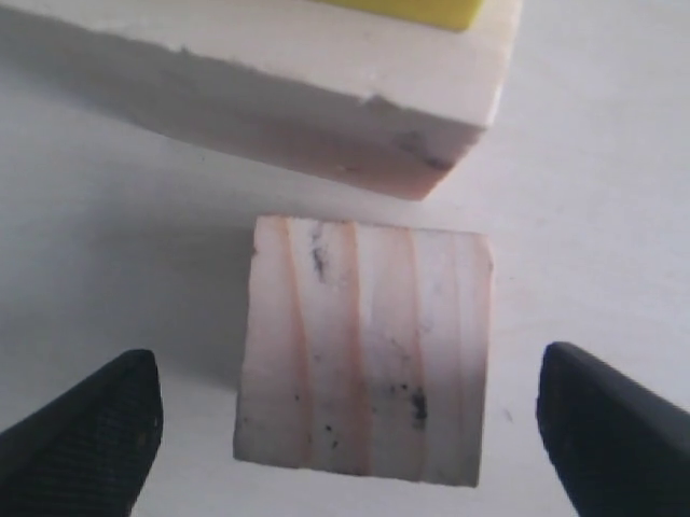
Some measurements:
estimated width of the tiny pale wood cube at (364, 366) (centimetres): 5
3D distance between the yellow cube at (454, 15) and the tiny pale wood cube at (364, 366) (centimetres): 7
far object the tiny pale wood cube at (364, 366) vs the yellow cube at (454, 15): tiny pale wood cube
